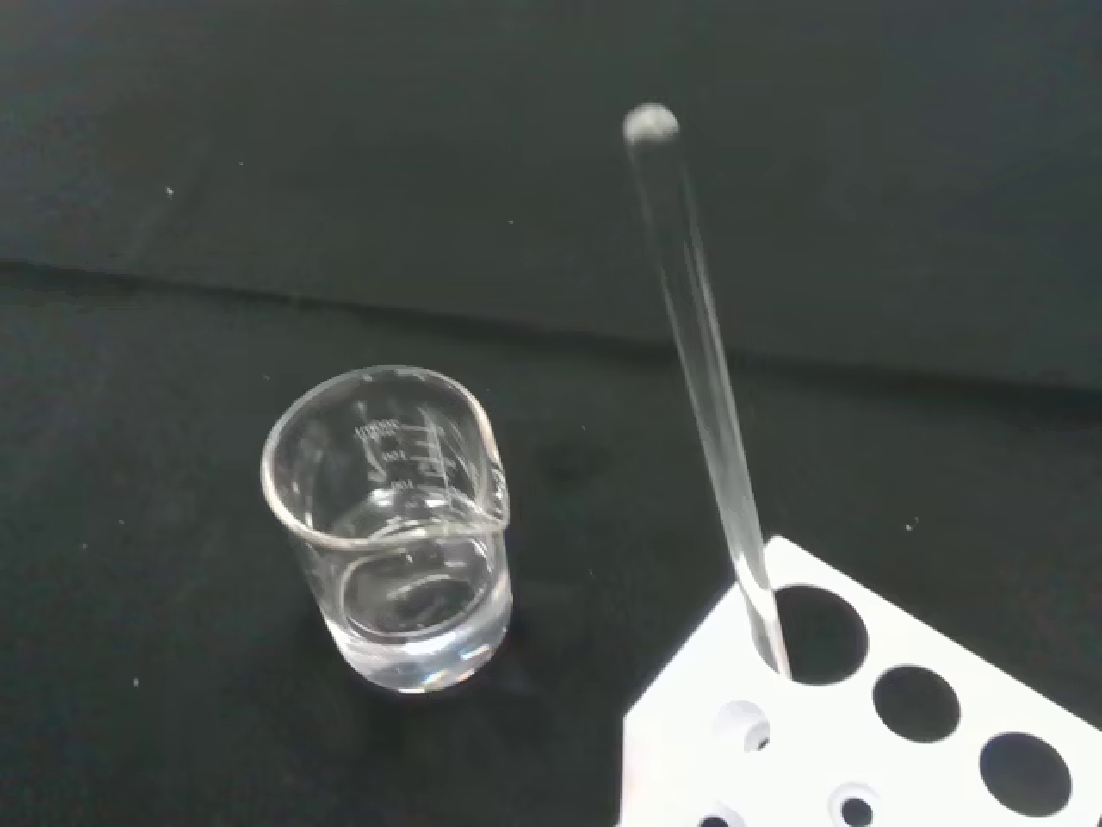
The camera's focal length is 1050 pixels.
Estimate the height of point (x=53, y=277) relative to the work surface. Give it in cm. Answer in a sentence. Measured up from the work surface, point (x=53, y=277) is at 0.0 cm.
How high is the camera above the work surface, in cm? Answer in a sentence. The camera is 34.0 cm above the work surface.
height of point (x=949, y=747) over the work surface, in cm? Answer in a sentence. Measured up from the work surface, point (x=949, y=747) is at 8.8 cm.
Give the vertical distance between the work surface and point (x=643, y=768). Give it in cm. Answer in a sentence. Measured up from the work surface, point (x=643, y=768) is at 8.1 cm.
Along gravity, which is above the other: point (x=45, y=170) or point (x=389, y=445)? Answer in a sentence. The one that's higher is point (x=389, y=445).
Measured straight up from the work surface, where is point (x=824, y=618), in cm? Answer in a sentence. Point (x=824, y=618) is 8.6 cm above the work surface.
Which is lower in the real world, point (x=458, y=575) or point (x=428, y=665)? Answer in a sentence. The one that's lower is point (x=428, y=665).
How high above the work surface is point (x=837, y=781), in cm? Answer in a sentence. Measured up from the work surface, point (x=837, y=781) is at 8.9 cm.
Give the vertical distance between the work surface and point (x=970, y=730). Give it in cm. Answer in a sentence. Relative to the work surface, the height of point (x=970, y=730) is 8.8 cm.
